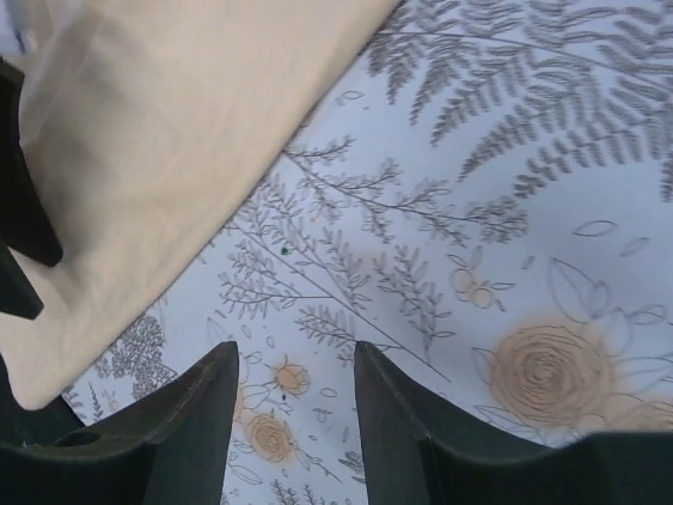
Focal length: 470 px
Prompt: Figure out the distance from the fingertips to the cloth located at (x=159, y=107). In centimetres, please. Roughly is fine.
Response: approximately 17 cm

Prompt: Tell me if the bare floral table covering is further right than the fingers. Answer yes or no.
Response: yes

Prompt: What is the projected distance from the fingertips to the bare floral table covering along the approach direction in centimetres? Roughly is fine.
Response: approximately 6 cm

